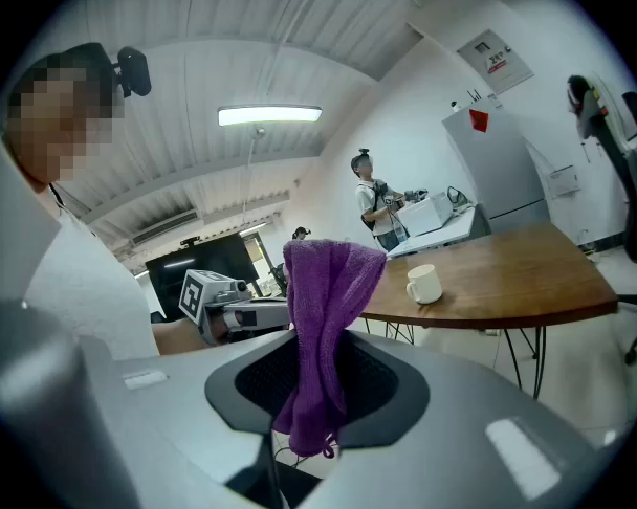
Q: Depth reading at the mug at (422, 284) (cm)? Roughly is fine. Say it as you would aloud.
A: forty centimetres
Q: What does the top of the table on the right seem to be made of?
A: Brown wood
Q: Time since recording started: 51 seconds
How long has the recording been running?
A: 51 seconds
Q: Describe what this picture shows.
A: A gripper holds up a purple cloth in a white-walled room with a table, a fridge and a few people wearing head-mounted gear.
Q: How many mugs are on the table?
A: There is one mug on the table.
